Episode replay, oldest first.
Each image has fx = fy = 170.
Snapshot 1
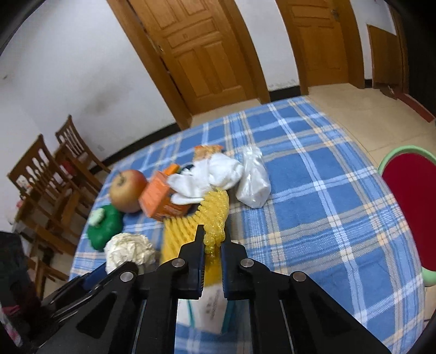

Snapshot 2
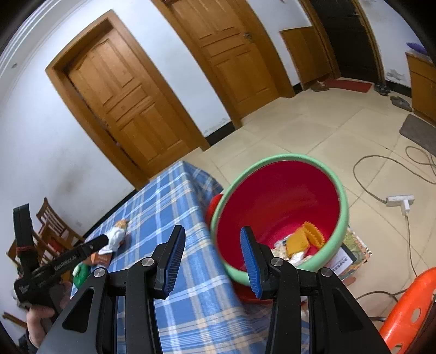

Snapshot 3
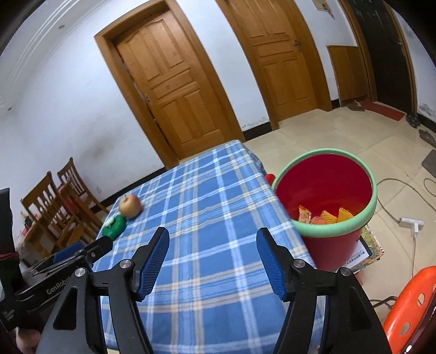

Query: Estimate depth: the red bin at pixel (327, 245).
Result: 0.232 m
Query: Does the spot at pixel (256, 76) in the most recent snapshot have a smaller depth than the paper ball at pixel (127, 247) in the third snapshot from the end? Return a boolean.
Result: false
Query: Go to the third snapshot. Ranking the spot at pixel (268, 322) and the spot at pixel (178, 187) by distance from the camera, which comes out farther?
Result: the spot at pixel (178, 187)
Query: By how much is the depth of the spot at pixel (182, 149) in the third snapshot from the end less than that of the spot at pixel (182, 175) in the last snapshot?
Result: 0.193 m
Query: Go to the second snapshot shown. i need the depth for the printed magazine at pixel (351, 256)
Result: 0.292 m
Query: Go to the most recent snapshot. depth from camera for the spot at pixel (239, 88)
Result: 1.527 m
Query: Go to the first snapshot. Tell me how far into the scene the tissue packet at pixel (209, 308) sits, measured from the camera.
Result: 0.112 m
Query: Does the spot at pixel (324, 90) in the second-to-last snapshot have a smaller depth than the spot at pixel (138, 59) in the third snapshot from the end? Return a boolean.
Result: false
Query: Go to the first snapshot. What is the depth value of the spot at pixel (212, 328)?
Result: 0.098 m
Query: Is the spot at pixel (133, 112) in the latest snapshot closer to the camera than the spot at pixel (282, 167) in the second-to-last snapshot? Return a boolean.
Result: false
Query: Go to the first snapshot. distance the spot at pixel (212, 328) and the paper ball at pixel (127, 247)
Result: 0.109 m
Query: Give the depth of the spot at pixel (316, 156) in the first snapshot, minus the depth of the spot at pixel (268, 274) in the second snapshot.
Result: 0.120 m
